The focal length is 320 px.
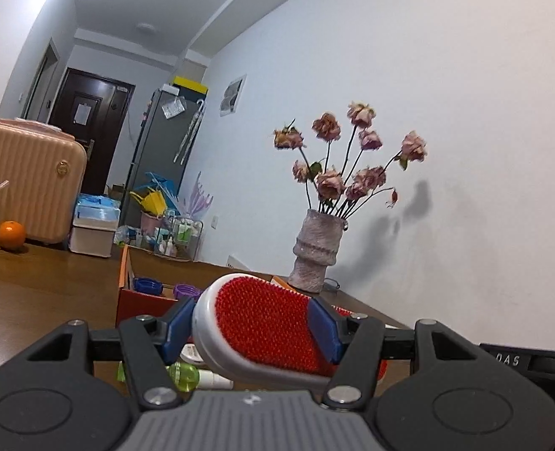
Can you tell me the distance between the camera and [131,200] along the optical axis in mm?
2956

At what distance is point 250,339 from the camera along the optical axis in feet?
0.387

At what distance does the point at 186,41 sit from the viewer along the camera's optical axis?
3461mm

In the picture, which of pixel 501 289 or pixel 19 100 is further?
pixel 19 100

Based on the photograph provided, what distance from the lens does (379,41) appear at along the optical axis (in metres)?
1.138

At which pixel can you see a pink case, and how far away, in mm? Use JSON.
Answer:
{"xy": [18, 185], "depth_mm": 477}

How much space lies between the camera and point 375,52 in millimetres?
1150

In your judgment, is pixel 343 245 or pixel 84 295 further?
pixel 343 245

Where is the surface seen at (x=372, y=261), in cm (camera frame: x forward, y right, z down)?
(100.1, 31.3, 11.8)

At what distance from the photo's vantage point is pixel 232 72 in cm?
266.6

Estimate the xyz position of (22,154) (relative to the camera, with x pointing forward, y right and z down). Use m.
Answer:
(0.471, -0.511, -0.145)

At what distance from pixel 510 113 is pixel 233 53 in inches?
108.82

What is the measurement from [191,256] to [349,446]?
239.2 centimetres

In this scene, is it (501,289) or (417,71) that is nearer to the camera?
(501,289)

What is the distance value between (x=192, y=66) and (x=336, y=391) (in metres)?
4.169

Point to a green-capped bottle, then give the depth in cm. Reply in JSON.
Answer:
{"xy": [183, 377], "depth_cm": 28.0}

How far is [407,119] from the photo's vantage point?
38.33 inches

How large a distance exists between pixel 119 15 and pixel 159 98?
4.865ft

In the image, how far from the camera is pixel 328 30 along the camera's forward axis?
4.851ft
